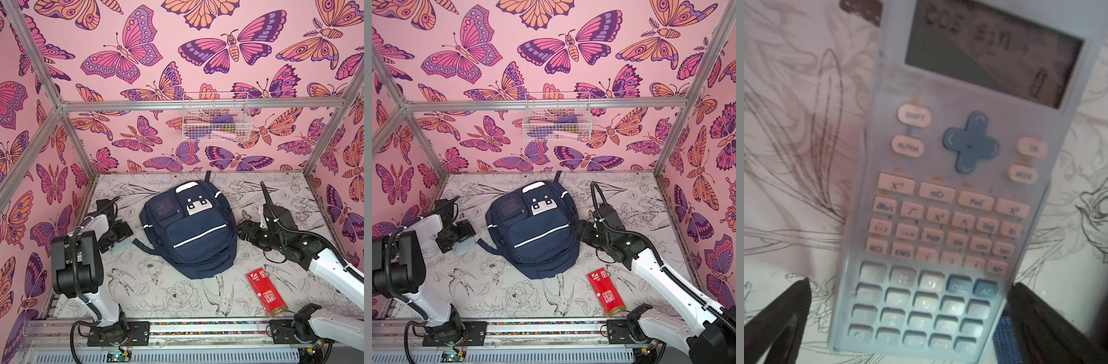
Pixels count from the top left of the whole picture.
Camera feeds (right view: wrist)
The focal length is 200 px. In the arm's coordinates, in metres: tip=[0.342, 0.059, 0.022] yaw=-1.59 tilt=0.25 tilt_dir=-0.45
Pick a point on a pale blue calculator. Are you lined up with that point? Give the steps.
Pale blue calculator: at (959, 204)
Where the gripper would land: (911, 293)
Error right in the picture: about 0.019 m
Error up in the picture: about 0.042 m
Picture right, in the arm's axes = (cos(yaw), sin(yaw)) = (cos(-1.59), sin(-1.59)) = (-0.019, -1.000)
Picture up, in the arm's axes = (-sin(yaw), cos(yaw)) = (1.000, -0.019)
Move = error right * picture right + error up * picture up = 0.019 * (-0.019, -1.000) + 0.042 * (1.000, -0.019) = (0.042, -0.020) m
Target = tip + move = (0.342, 0.059) + (0.042, -0.020) = (0.384, 0.039) m
Distance to move = sqrt(0.042^2 + (-0.020)^2) = 0.047 m
Lined up (within 0.02 m)? 0.047 >= 0.02, so no
